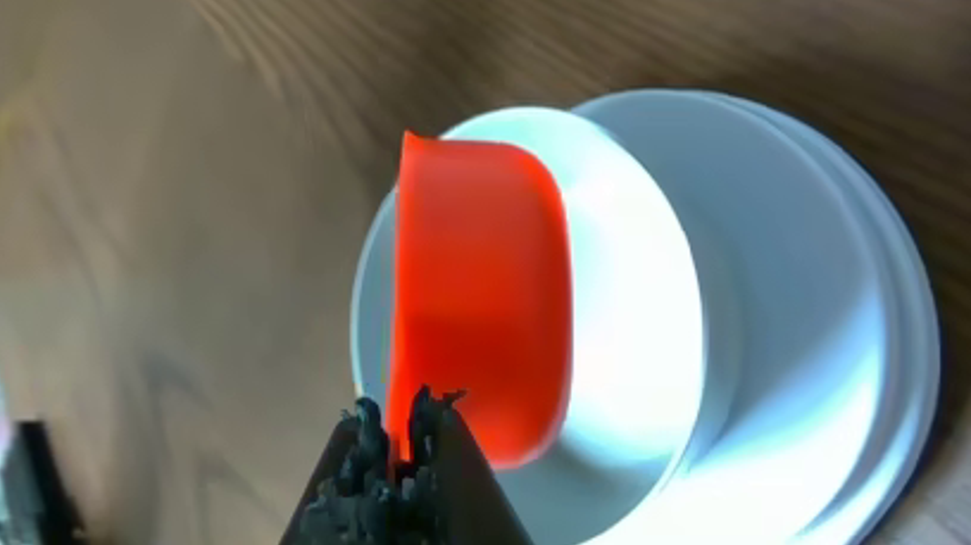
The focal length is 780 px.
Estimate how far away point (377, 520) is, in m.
0.072
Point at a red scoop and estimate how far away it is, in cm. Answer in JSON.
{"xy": [484, 253], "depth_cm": 12.7}
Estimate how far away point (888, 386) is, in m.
0.184
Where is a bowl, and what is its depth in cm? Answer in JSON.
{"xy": [615, 453], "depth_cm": 22.2}
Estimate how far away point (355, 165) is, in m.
0.404
